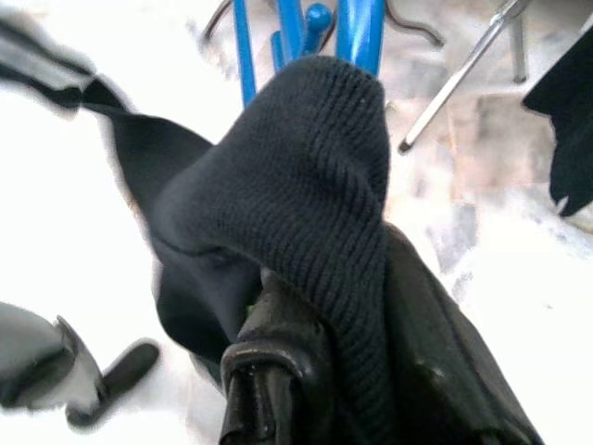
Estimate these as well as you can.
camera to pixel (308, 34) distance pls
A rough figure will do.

Approximately 9 centimeters.

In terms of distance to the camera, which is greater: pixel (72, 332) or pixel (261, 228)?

Pixel (72, 332).

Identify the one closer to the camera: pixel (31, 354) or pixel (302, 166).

Pixel (302, 166).

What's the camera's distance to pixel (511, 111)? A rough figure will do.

Approximately 104 centimeters.

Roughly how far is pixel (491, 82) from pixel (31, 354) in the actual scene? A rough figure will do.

Approximately 123 centimeters.

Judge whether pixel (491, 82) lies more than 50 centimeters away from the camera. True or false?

True.

